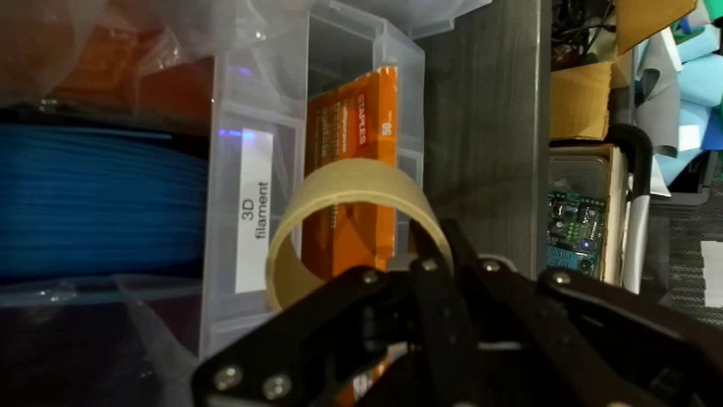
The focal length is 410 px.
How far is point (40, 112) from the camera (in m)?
0.17
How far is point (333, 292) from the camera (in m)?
0.11
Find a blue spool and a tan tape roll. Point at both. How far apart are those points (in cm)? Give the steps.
Blue spool: pixel (96, 198), depth ≈ 19.0 cm
Tan tape roll: pixel (362, 179), depth ≈ 15.2 cm
Offset in the image plane ≈ 12.2 cm
Depth offset = 19.0 - 15.2 = 3.8 cm
Straight-line distance = √(offset in the image plane² + depth offset²) = √(12.2² + 3.8²) = 12.8 cm
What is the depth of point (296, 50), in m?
0.22
